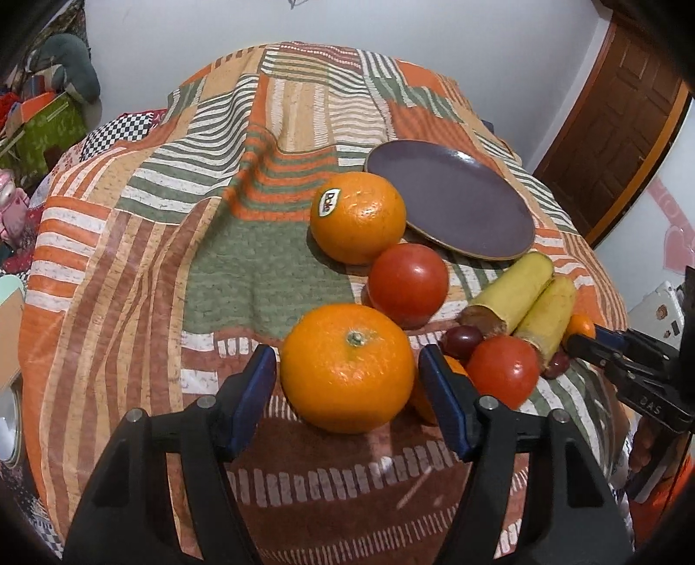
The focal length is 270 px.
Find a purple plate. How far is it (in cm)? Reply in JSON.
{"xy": [459, 203], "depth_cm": 25.7}
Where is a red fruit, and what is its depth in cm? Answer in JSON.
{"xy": [408, 277], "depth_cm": 14.3}
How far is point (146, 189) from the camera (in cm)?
17.5
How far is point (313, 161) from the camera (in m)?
0.257
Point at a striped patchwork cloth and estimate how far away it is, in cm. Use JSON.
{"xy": [174, 254], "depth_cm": 14.0}
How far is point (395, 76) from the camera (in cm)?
44.9
